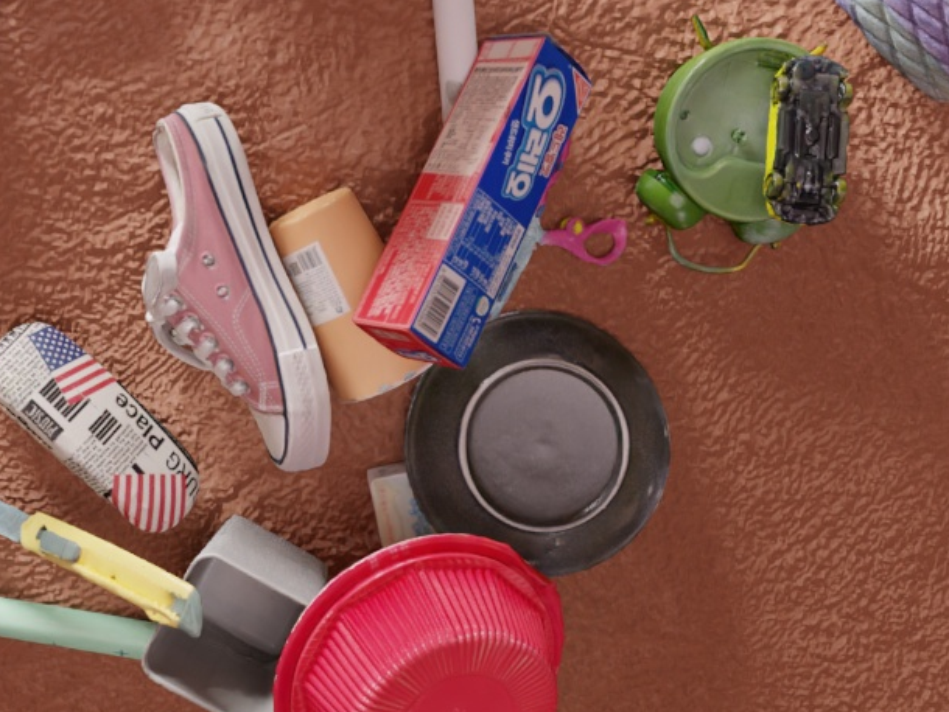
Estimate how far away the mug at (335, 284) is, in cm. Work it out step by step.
Edges: (312, 199), (388, 392)
Real size ≈ 13.2 cm
Apparent size = √((388 − 312)² + (392 − 199)²) = 207 px
Focal length ≈ 1430 px
Depth = focal length × real size / apparent size = 1430 × 13.2 / 207 = 91.2 cm
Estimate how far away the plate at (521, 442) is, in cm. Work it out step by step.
Edges: (404, 442), (670, 442)
Real size ≈ 17.5 cm
Apparent size = 670 − 404 = 266 px
Depth = focal length × real size / apparent size = 1430 × 17.5 / 266 = 94.1 cm
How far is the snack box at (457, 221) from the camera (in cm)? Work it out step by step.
Edges: (551, 37), (406, 357)
Real size ≈ 21.4 cm
Apparent size = √((551 − 406)² + (357 − 37)²) = 351 px
Depth = focal length × real size / apparent size = 1430 × 21.4 / 351 = 87.2 cm
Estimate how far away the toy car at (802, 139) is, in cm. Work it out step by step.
Edges: (813, 53), (801, 225)
Real size ≈ 10.6 cm
Apparent size = √((813 − 801)² + (225 − 53)²) = 172 px
Depth = focal length × real size / apparent size = 1430 × 10.6 / 172 = 88.1 cm
